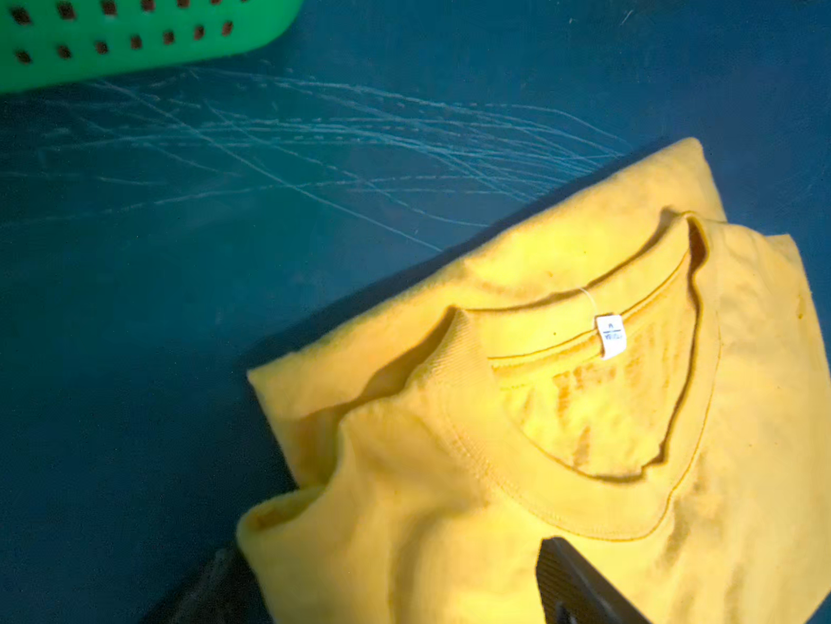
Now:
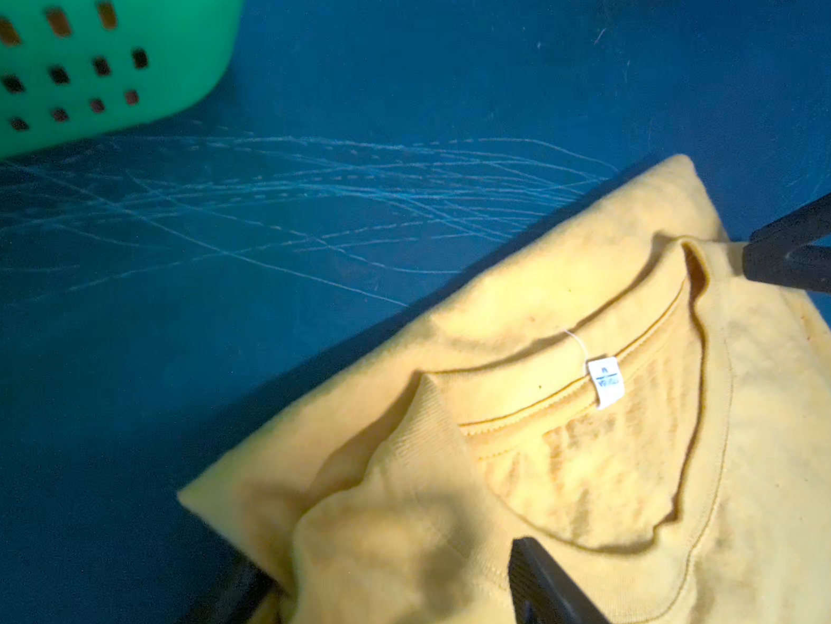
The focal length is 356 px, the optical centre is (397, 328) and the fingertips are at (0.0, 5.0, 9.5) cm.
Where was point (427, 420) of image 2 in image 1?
[460, 347]
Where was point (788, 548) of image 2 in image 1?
[755, 499]
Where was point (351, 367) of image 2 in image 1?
[396, 297]
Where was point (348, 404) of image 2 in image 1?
[393, 327]
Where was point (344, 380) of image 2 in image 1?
[390, 306]
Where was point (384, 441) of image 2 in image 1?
[420, 363]
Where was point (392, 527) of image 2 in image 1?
[424, 434]
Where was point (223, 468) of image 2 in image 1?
[288, 365]
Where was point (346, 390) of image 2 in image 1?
[392, 315]
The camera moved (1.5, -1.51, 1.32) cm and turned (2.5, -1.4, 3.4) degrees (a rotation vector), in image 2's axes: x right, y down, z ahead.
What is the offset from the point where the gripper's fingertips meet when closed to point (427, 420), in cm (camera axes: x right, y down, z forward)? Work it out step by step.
Match in image 1: (460, 347)
Lens distortion: small
Corrected for the turn = (460, 347) rotated by (-2.5, 1.4, -3.4) degrees = (471, 359)
Parallax in y = 359 − 420 = -61 px
Pixels from centre = 359 − 328 = 31 px
Depth = (focal length × move down − pixels from centre × move ahead) / parallax = (356 × (-1.51) − 31 × 1.32) / (-61) = (-537.56 − 40.92) / (-61) = -578.48 / (-61) = 9.5 cm
Right of the camera ≈ 0.8 cm
Down from the camera ≈ 2.3 cm
Offset = (right, down, depth) − fingertips = (0.8, 2.3, 9.5) − (0.0, 5.0, 9.5) = (0.8, -2.7, 0.0) cm
Between the fingers? no
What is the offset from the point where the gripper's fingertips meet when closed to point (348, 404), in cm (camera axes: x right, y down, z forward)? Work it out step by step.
Match in image 1: (393, 327)
Lens distortion: small
Corrected for the turn = (393, 327) rotated by (-2.5, 1.4, -3.4) degrees = (402, 343)
Parallax in y = 343 − 404 = -61 px
Pixels from centre = 343 − 328 = 15 px
Depth = (focal length × move down − pixels from centre × move ahead) / parallax = (356 × (-1.51) − 15 × 1.32) / (-61) = (-537.56 − 19.8) / (-61) = -557.36 / (-61) = 9.1 cm
Right of the camera ≈ -1.3 cm
Down from the camera ≈ 1.8 cm
Offset = (right, down, depth) − fingertips = (-1.3, 1.8, 9.1) − (0.0, 5.0, 9.5) = (-1.3, -3.2, -0.4) cm
Between the fingers? no
